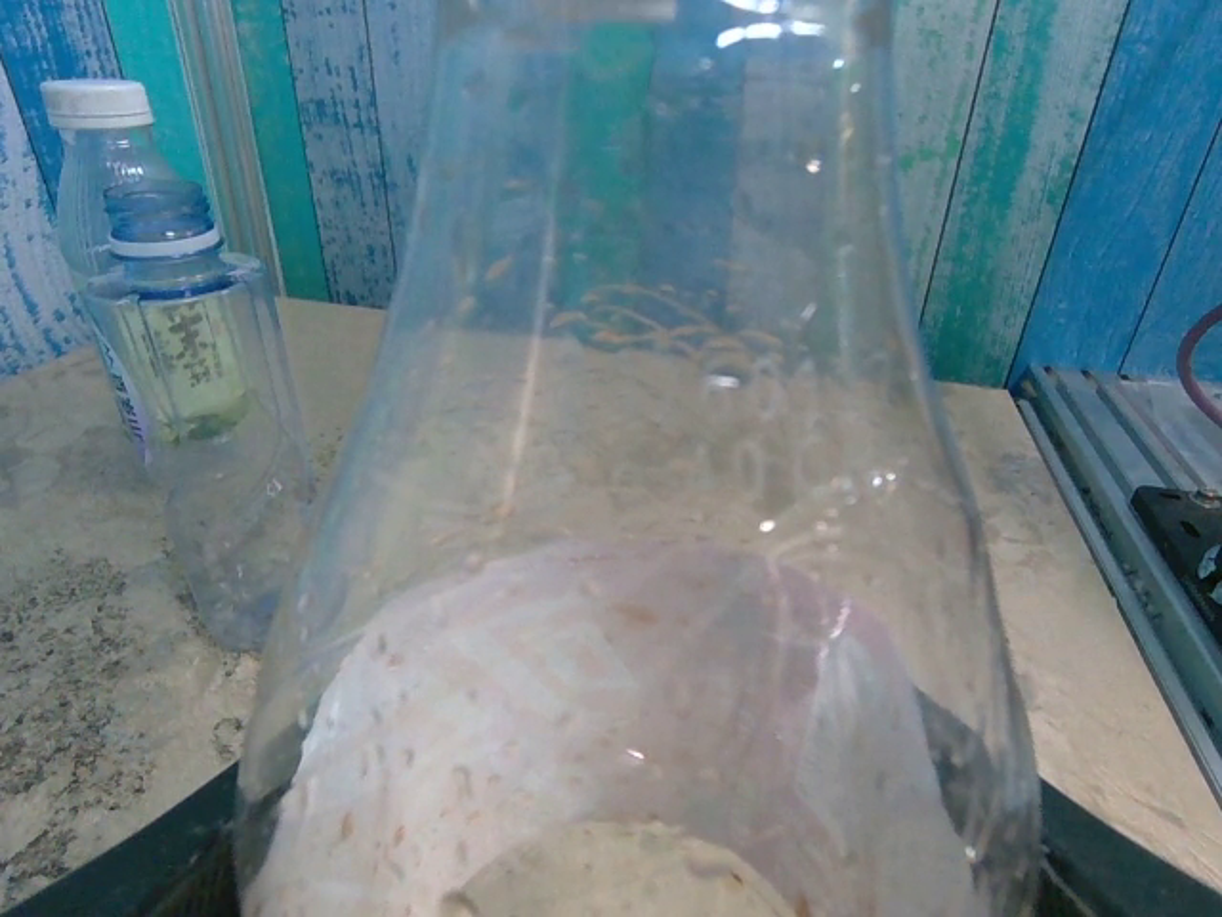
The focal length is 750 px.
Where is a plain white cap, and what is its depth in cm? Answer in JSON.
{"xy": [79, 104], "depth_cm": 32.1}
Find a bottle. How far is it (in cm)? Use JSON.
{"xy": [226, 459], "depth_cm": 26.0}
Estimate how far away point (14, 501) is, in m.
0.396
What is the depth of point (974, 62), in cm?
52.3
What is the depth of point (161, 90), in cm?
62.8
